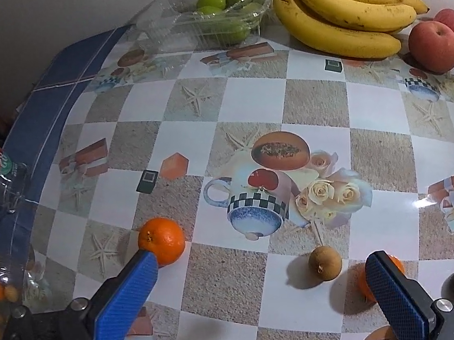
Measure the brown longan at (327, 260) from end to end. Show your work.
Physical size ~ 2.3 cm
Opposite edges: (314, 274), (337, 251)
Size in the image = sqrt((337 - 314)**2 + (274 - 251)**2) = 33 px
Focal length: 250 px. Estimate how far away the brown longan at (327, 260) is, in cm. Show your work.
Depth = focal length * physical size / size in the image = 250 * 2.3 / 33 = 17.4 cm
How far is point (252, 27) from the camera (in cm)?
27.5
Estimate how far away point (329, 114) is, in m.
0.237
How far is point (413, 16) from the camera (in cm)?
22.0
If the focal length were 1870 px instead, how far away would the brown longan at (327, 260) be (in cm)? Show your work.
Depth = focal length * physical size / size in the image = 1870 * 2.3 / 33 = 130.3 cm
